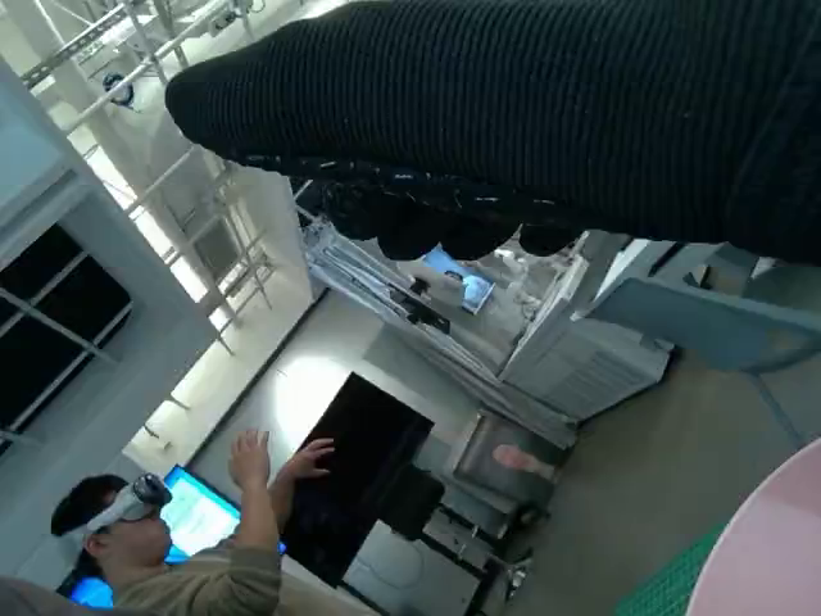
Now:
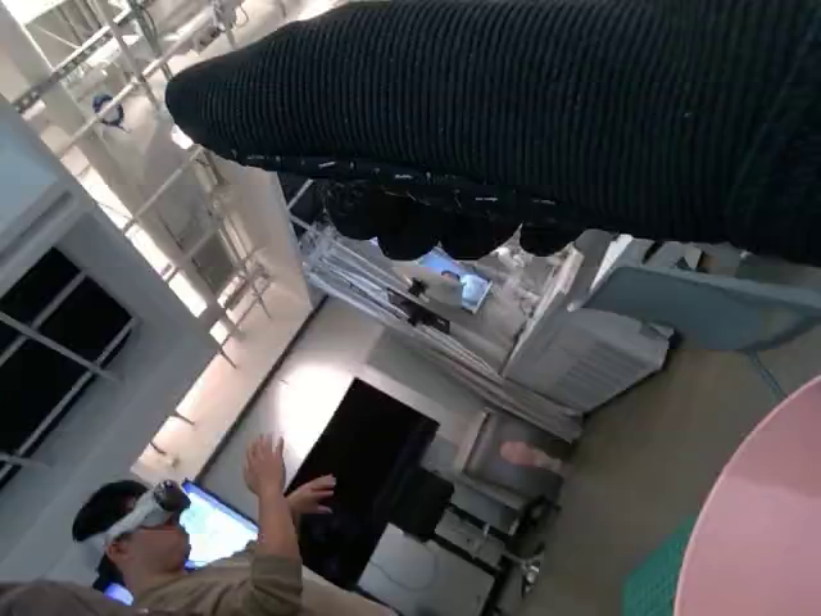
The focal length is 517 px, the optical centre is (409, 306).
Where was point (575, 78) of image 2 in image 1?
on the gripper
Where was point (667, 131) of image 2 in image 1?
on the gripper
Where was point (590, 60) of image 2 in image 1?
on the gripper
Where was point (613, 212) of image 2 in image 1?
on the gripper
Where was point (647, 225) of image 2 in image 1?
on the gripper
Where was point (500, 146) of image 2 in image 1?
on the gripper
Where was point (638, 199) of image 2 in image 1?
on the gripper
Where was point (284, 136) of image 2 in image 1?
on the gripper
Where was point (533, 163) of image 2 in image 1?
on the gripper
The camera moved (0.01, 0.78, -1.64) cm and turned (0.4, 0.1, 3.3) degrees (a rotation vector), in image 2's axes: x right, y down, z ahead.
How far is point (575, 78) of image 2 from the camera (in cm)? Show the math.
In image 1: it moves with the camera, so can't triangulate
Estimated depth: about 6.1 cm
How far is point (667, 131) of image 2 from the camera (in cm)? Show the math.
In image 1: it moves with the camera, so can't triangulate
Estimated depth: about 5.8 cm
